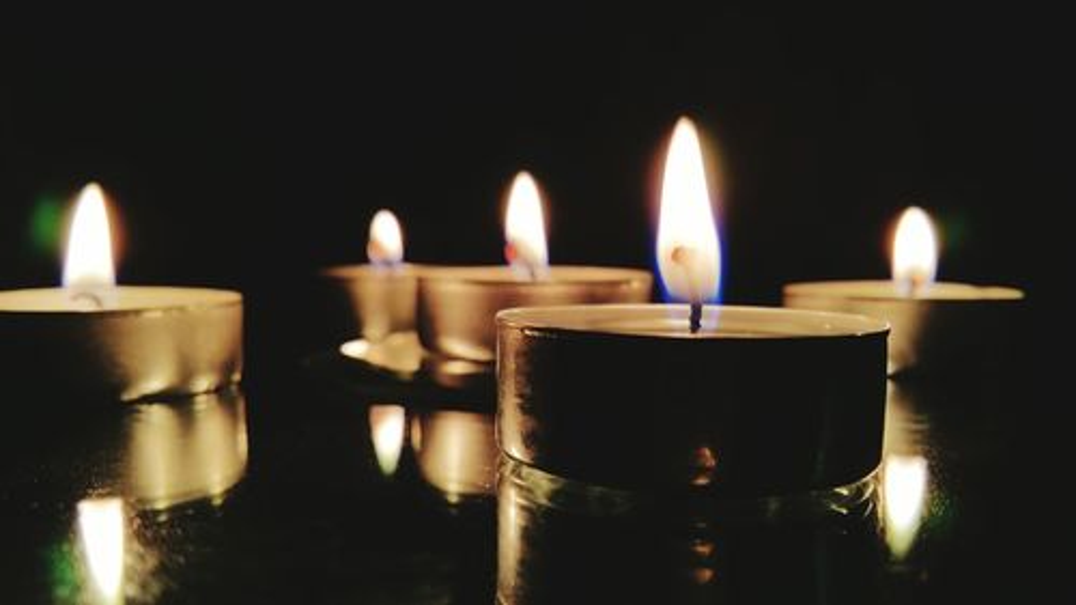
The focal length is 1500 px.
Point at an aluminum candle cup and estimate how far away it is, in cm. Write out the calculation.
Pixel: (691, 395)
Opposite edges: (498, 386), (881, 403)
Size in pixels = sqrt((881 - 498)^2 + (403 - 386)^2) = 383 px
True size: about 3.5 cm
Distance = focal length * true size / size in pixels = 1500 * 3.5 / 383 = 13.7 cm
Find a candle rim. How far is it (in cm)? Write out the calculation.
Pixel: (663, 313)
Opposite edges: (500, 317), (887, 326)
Size in pixels = sqrt((887 - 500)^2 + (326 - 317)^2) = 387 px
True size: about 4.2 cm
Distance = focal length * true size / size in pixels = 1500 * 4.2 / 387 = 16.3 cm
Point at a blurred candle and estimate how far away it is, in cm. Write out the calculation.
Pixel: (513, 285)
Opposite edges: (418, 319), (648, 272)
Size in pixels = sqrt((648 - 418)^2 + (319 - 272)^2) = 235 px
True size: about 3.4 cm
Distance = focal length * true size / size in pixels = 1500 * 3.4 / 235 = 21.7 cm
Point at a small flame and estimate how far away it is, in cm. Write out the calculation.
Pixel: (687, 222)
Opposite edges: (681, 119), (691, 302)
Size in pixels = sqrt((691 - 681)^2 + (302 - 119)^2) = 183 px
True size: about 2.0 cm
Distance = focal length * true size / size in pixels = 1500 * 2.0 / 183 = 16.4 cm
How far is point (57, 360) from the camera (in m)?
0.182
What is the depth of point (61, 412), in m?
0.185
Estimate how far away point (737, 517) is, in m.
0.139
